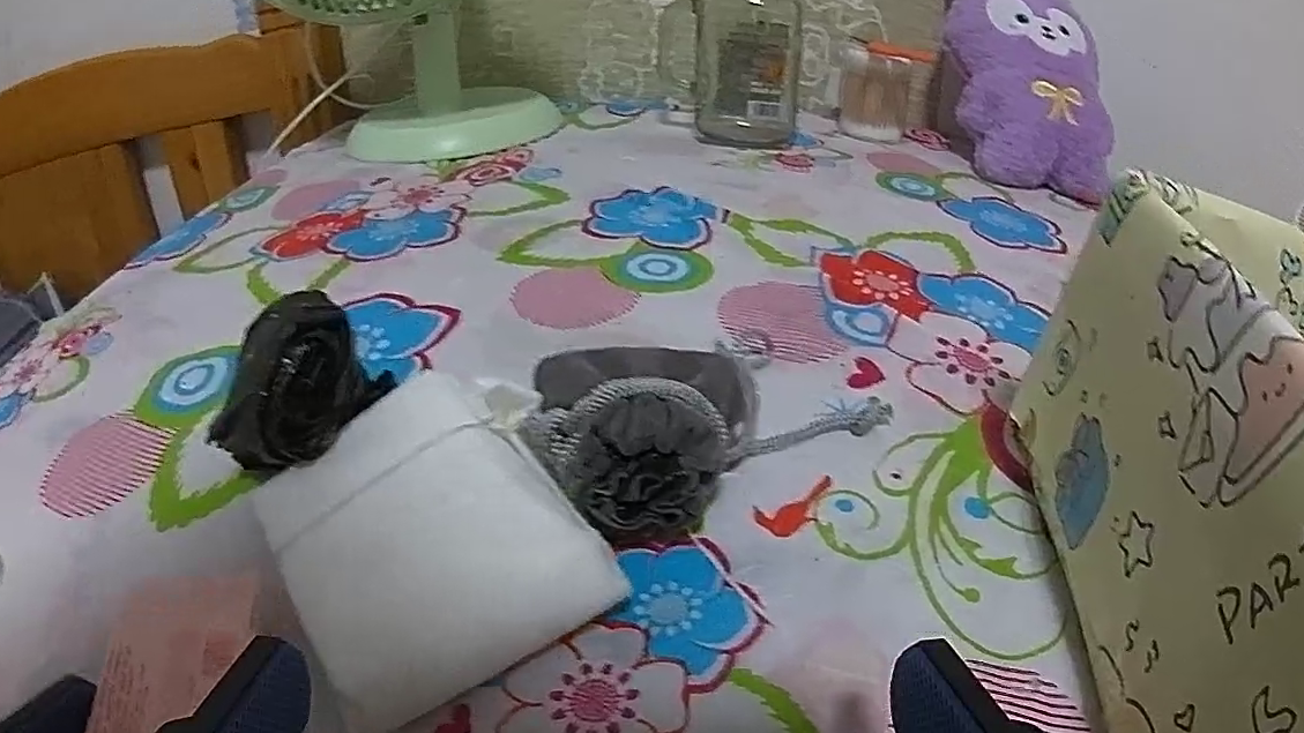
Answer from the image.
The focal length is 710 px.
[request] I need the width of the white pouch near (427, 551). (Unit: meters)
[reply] 0.069 m
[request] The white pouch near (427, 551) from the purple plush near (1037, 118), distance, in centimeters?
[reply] 50.4 cm
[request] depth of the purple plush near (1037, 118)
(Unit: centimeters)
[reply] 40.2 cm
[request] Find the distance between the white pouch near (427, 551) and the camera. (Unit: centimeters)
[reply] 15.4 cm
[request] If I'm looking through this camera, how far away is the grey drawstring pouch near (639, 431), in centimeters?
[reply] 16.6 cm
